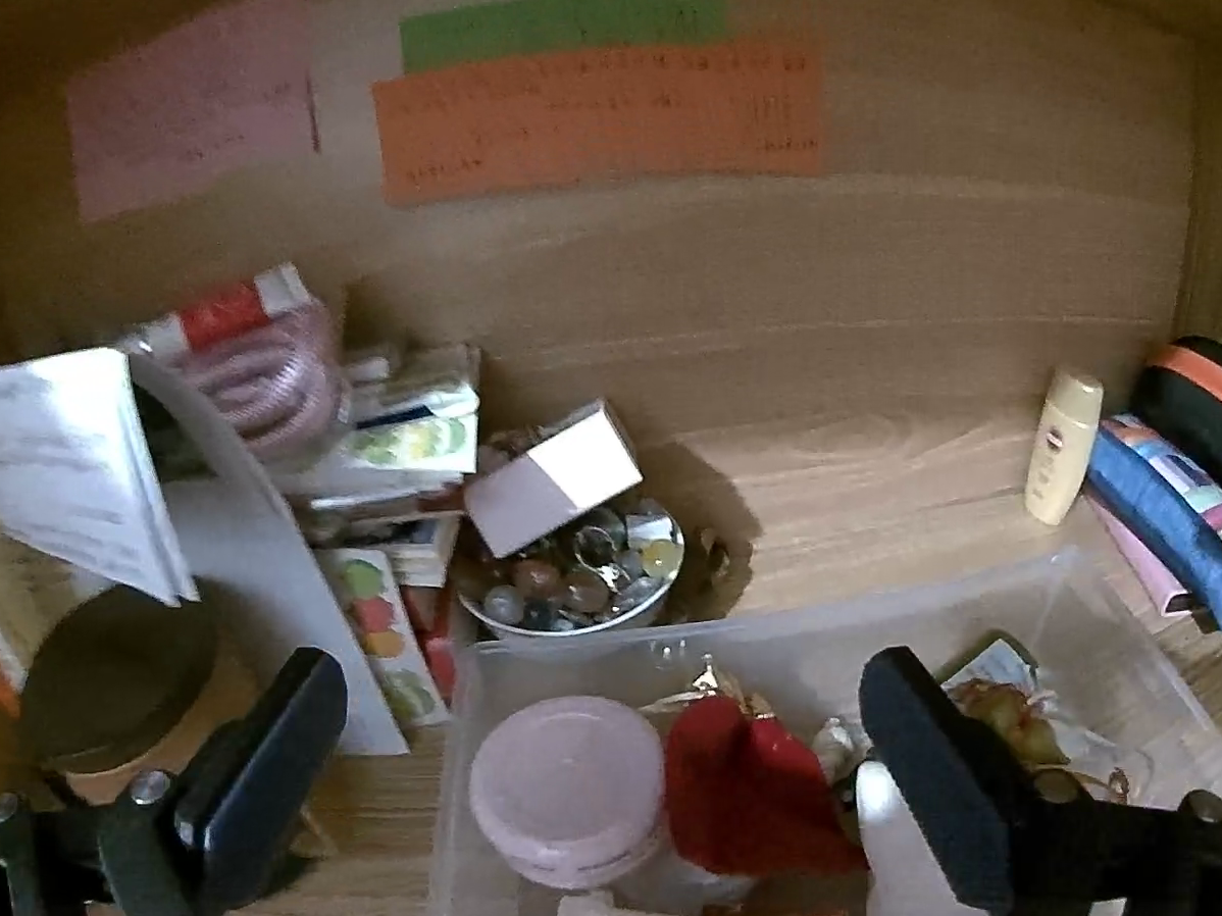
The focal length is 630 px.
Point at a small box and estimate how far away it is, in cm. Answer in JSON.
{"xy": [555, 479], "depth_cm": 25.4}
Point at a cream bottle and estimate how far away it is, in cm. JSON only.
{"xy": [1060, 449], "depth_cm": 31.5}
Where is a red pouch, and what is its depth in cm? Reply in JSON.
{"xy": [749, 796], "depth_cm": 17.5}
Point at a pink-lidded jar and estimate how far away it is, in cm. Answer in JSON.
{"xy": [570, 791], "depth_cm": 16.3}
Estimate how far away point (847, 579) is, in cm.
32.9
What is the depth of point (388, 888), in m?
0.20
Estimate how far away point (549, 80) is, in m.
0.23
